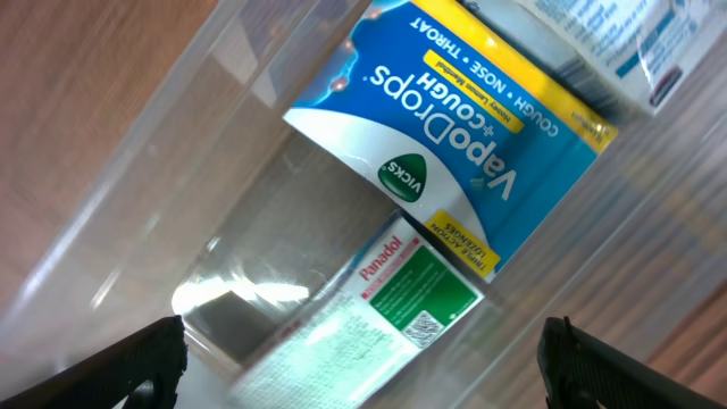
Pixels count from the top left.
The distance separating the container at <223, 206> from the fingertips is 13 cm.
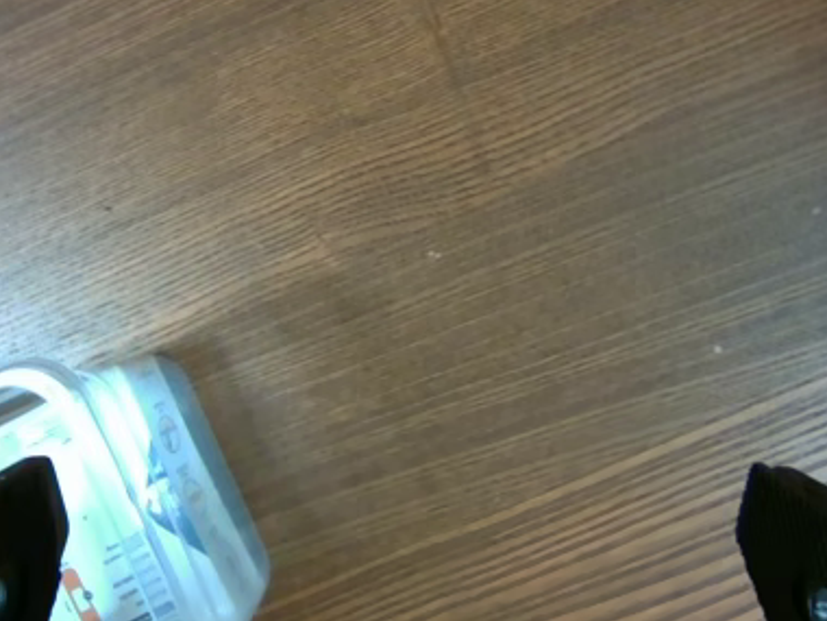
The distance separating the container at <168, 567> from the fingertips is 20 cm.
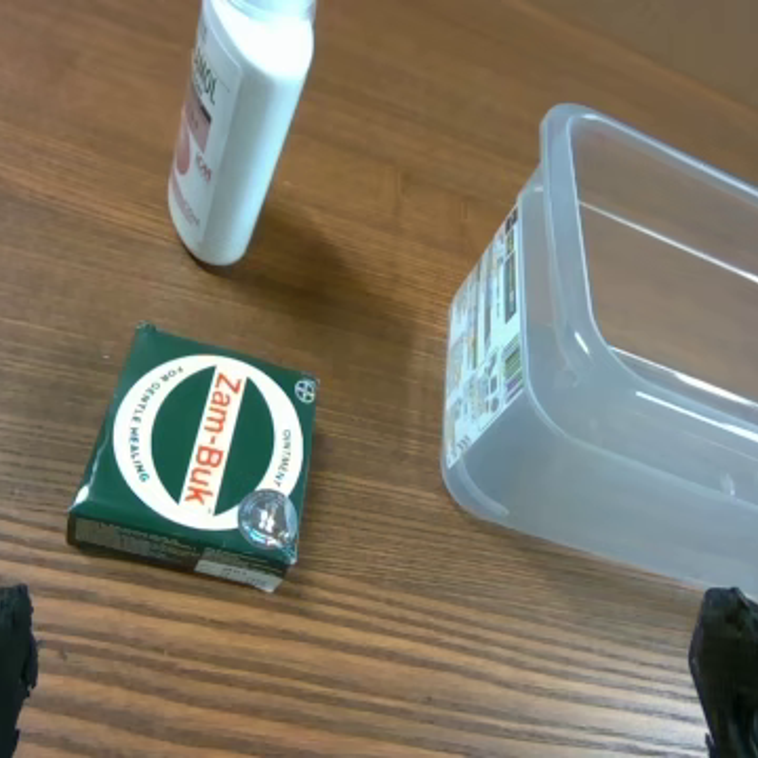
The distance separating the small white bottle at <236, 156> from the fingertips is 17 cm.
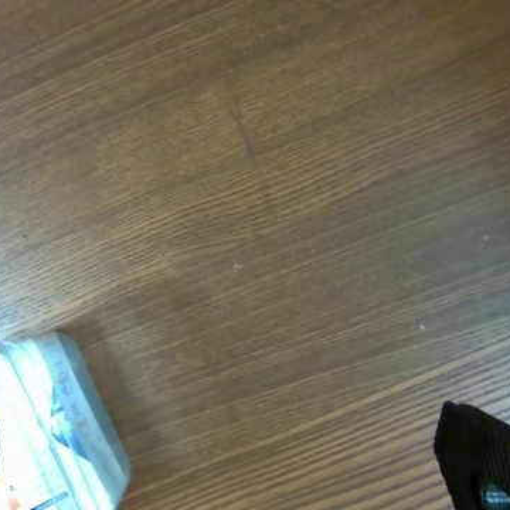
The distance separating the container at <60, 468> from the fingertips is 20 cm.
